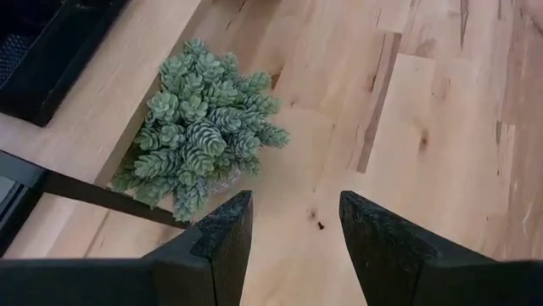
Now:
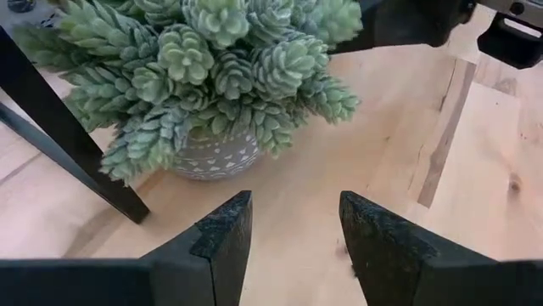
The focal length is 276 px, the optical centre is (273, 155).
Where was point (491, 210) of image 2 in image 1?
[406, 163]
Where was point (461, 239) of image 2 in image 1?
[385, 189]
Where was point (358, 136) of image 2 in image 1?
[312, 131]
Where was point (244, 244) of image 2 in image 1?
on the gripper
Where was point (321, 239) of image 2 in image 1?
[297, 212]
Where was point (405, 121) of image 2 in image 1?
[345, 108]
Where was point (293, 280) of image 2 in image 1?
[285, 240]
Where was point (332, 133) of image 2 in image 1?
[293, 134]
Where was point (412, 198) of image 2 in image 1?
[353, 169]
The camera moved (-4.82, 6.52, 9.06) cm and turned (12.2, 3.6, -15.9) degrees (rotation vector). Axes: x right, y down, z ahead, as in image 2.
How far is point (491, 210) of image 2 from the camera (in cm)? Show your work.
Same point in image 1: (406, 163)
Lens distortion: small
With the camera's turn undone = (406, 163) rotated by (-12.2, -3.6, 15.9) degrees = (375, 256)
Parallax in x = 375 − 491 = -116 px
Pixels from centre = 375 − 273 = 102 px
Depth = (focal length × move right − pixels from centre × move ahead) / parallax = (276 × (-4.82) − 102 × 9.06) / (-116) = (-1330.32 − 924.12) / (-116) = -2254.44 / (-116) = 19.4 cm
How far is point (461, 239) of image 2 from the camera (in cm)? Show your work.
Same point in image 1: (385, 189)
Lens distortion: small
With the camera's turn undone = (385, 189) rotated by (-12.2, -3.6, 15.9) degrees = (349, 278)
Parallax in x = 349 − 461 = -112 px
Pixels from centre = 349 − 273 = 76 px
Depth = (focal length × move right − pixels from centre × move ahead) / parallax = (276 × (-4.82) − 76 × 9.06) / (-112) = (-1330.32 − 688.56) / (-112) = -2018.88 / (-112) = 18.0 cm
